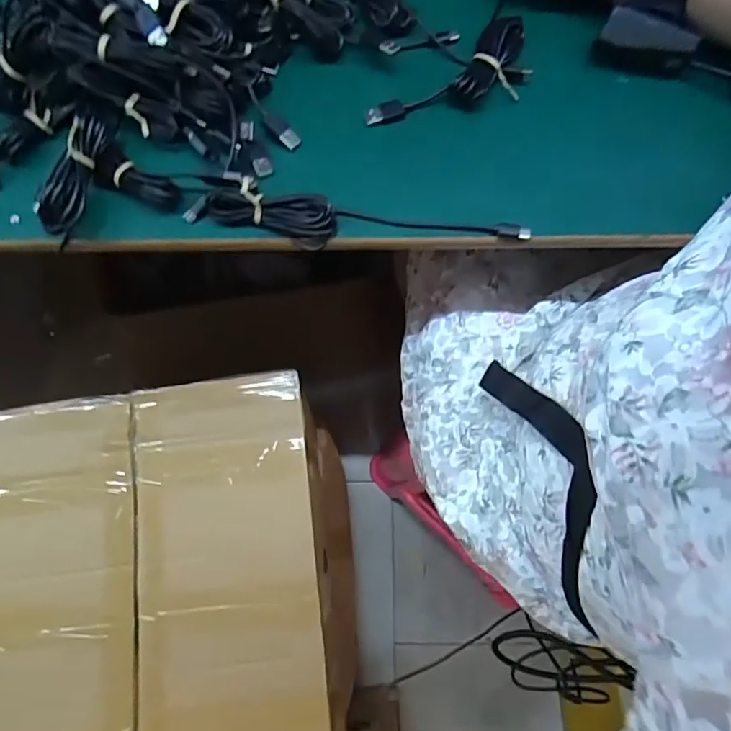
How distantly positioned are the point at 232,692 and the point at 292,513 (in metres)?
0.182

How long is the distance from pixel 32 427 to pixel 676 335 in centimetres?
64.1

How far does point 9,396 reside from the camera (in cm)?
111.4

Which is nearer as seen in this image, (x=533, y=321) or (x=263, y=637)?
(x=533, y=321)

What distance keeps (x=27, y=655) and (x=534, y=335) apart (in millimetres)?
599

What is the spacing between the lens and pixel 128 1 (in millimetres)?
371

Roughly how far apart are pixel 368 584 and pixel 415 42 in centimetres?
90.1

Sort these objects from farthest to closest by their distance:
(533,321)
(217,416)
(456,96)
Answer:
(217,416)
(533,321)
(456,96)

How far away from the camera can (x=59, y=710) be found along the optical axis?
21.53 inches

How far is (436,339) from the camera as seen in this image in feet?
1.601

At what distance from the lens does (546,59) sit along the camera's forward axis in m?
0.405

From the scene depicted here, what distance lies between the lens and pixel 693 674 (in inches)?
6.51

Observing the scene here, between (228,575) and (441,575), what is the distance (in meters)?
0.575

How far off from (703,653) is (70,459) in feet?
2.031

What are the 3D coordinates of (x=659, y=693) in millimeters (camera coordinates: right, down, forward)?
(97, 108, 175)

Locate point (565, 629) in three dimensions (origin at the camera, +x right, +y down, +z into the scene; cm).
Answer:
(15.7, 20.6, 41.6)

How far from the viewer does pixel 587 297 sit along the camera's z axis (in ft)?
1.525

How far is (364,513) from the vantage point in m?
1.048

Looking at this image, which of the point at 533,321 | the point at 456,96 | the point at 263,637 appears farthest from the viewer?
the point at 263,637

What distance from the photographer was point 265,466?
1.947 ft

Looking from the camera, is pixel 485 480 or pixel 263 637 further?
pixel 263 637

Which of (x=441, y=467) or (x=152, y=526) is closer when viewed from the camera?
(x=441, y=467)

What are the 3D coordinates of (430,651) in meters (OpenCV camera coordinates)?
(0.118, 0.521, 0.972)
